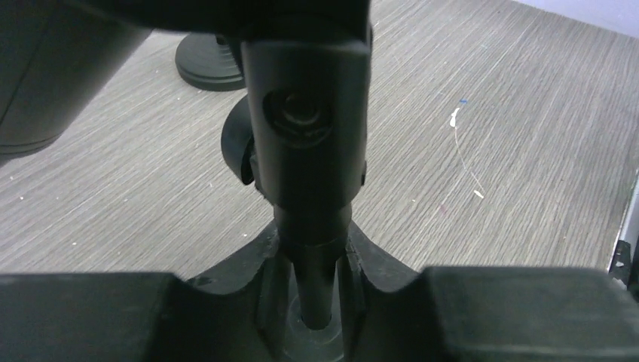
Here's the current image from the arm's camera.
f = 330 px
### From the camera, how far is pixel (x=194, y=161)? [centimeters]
27.7 centimeters

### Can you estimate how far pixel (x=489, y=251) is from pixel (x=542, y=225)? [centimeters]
5.2 centimeters

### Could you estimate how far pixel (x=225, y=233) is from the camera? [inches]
9.3 inches

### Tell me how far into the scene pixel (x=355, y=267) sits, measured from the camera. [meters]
0.087 meters

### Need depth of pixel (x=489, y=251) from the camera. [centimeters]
23.0 centimeters

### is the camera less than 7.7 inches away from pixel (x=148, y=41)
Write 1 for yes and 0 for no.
0

